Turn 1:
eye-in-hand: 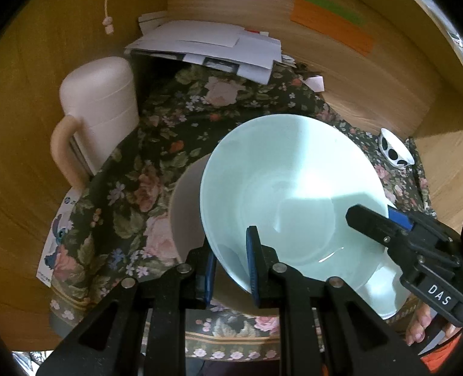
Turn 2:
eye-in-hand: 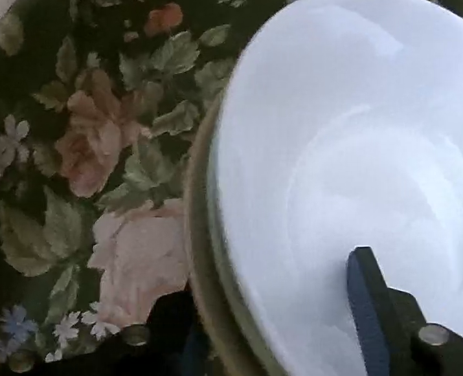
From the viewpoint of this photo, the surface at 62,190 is 16 cm away.
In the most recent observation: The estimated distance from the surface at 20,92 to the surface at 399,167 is 14 cm.
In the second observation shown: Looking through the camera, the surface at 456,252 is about 14 cm away.
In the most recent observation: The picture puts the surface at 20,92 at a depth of 12 cm.
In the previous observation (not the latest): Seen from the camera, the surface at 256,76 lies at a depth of 20 cm.
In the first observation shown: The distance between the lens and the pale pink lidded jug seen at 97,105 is 12 cm.
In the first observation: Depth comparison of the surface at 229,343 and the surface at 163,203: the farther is the surface at 163,203.
